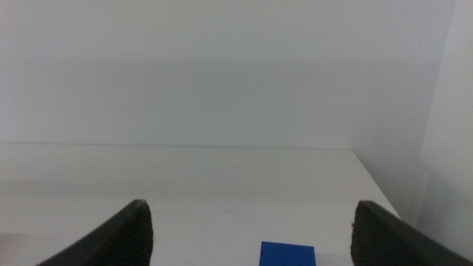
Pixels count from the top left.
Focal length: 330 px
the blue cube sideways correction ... Right 45 millimeters
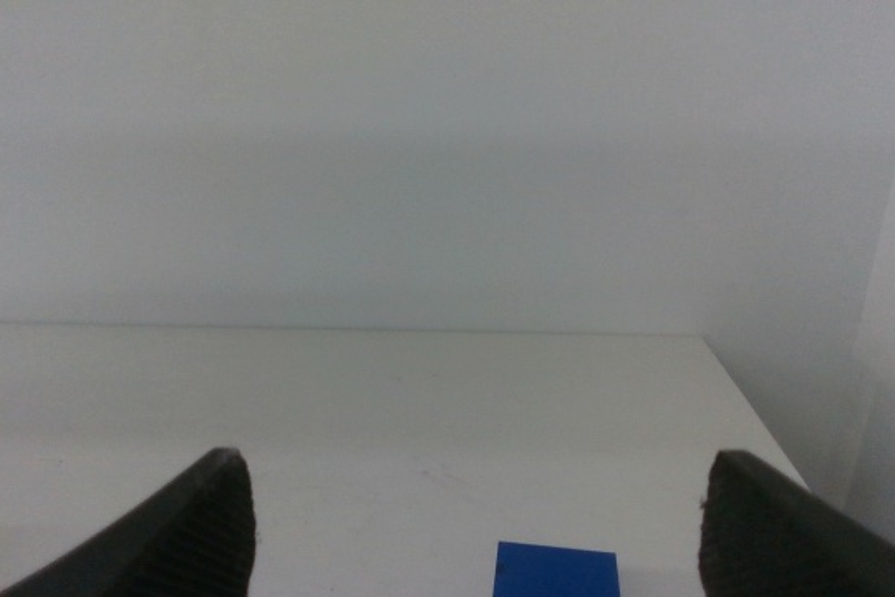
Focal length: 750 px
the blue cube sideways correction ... Right 45 millimeters
